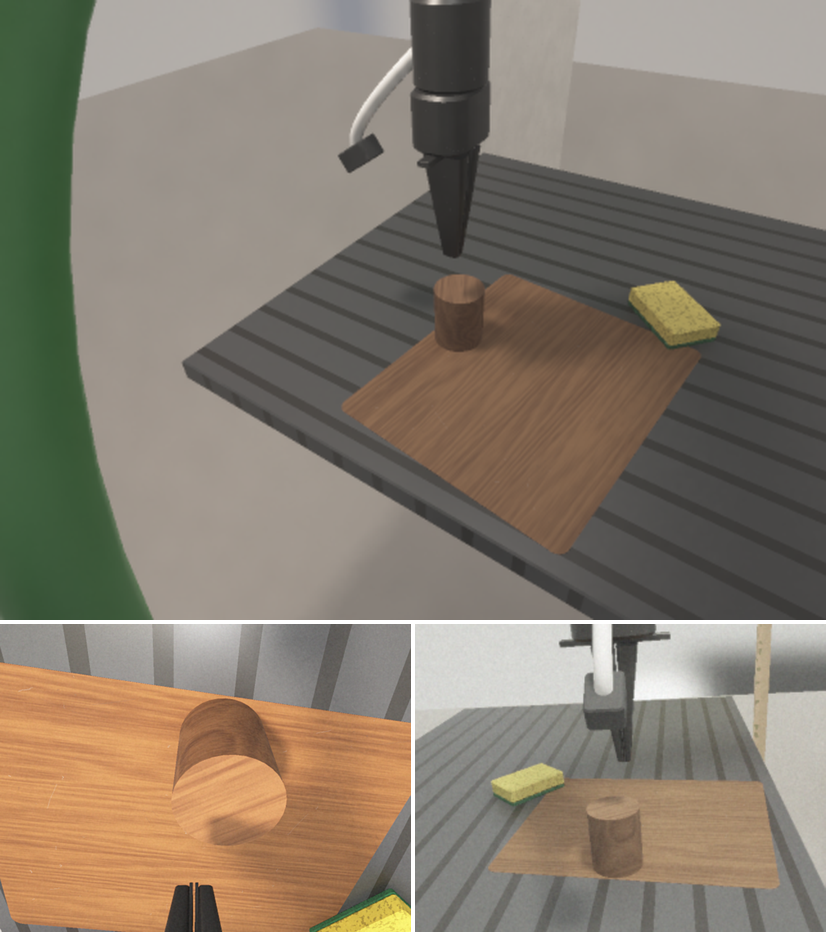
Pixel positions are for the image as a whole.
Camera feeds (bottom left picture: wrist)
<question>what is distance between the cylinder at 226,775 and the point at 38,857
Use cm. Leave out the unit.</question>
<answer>21.8</answer>
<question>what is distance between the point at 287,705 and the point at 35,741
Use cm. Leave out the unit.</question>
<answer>17.2</answer>
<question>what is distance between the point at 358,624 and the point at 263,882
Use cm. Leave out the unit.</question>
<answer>22.6</answer>
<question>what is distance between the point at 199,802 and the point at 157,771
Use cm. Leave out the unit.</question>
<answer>8.4</answer>
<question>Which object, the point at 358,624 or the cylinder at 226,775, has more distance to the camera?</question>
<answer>point at 358,624</answer>
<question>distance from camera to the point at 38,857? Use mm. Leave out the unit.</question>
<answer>295</answer>
